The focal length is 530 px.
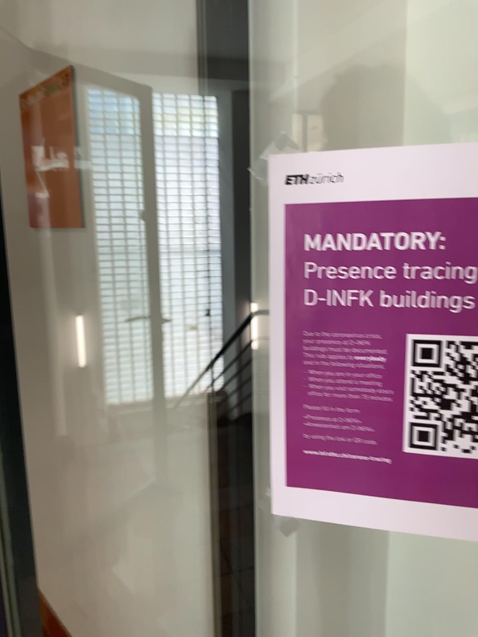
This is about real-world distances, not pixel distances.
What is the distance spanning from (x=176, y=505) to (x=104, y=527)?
498mm

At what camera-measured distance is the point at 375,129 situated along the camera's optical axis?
0.93 meters

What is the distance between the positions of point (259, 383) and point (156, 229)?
0.44 metres

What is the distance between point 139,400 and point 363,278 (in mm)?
1037

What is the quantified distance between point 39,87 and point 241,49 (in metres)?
0.97

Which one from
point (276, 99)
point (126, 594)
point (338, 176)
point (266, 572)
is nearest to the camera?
point (338, 176)

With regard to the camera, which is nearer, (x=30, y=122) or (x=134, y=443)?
(x=134, y=443)

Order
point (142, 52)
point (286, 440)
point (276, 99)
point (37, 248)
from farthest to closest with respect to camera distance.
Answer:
point (37, 248), point (142, 52), point (276, 99), point (286, 440)

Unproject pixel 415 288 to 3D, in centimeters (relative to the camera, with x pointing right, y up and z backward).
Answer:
(13, 2, -39)

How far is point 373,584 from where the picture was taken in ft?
3.53

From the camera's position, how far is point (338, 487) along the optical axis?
44 centimetres

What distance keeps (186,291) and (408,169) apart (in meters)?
0.76

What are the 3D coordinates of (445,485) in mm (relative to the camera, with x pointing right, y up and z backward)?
(161, -135, -415)

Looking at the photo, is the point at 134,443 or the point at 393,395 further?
the point at 134,443

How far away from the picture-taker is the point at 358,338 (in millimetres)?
409

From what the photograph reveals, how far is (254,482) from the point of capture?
3.21ft

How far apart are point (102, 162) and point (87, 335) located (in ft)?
1.64

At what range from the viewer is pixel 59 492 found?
77.4 inches

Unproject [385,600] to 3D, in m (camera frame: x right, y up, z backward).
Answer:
(0.30, -0.59, -1.10)

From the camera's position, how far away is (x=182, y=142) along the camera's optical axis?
41.8 inches

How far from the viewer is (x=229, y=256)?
0.88 metres

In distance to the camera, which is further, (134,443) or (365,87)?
(134,443)

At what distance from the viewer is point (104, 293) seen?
1.43m
